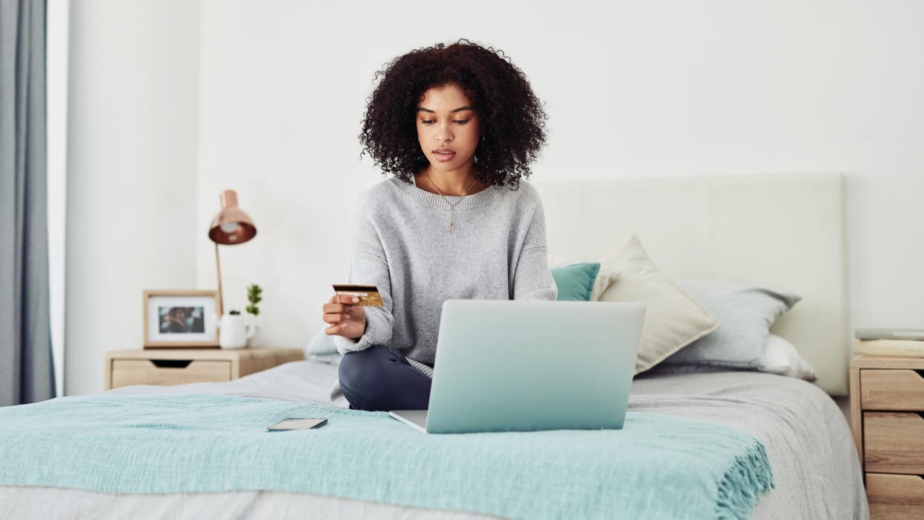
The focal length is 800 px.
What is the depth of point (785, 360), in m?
2.367
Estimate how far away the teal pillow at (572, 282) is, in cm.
235.4
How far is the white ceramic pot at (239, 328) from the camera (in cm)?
308.8
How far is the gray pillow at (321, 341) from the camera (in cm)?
276.6
